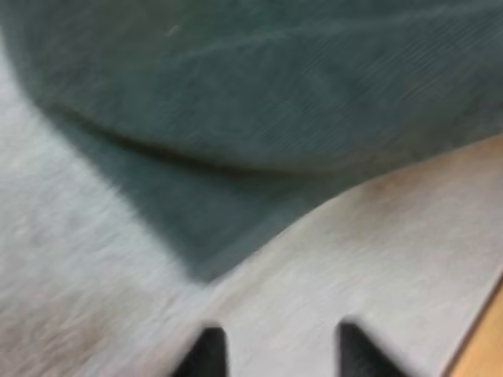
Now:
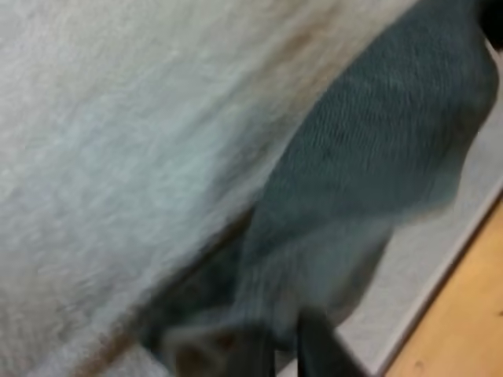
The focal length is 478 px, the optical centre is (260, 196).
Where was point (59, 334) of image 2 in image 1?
out of view
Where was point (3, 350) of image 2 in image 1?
out of view
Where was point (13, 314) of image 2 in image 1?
out of view
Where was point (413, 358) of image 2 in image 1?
out of view
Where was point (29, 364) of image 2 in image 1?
out of view
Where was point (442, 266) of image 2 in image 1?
[466, 336]
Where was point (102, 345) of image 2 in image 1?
out of view
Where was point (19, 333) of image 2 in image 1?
out of view
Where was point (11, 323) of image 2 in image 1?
out of view
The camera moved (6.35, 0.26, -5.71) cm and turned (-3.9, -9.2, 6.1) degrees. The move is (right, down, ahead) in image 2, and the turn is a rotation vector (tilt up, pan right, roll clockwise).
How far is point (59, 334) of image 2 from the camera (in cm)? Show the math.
Same point in image 1: out of view, so can't triangulate
Depth by eye: about 26.8 cm
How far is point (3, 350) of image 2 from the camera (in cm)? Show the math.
Same point in image 1: out of view, so can't triangulate
Depth by eye: about 25.7 cm
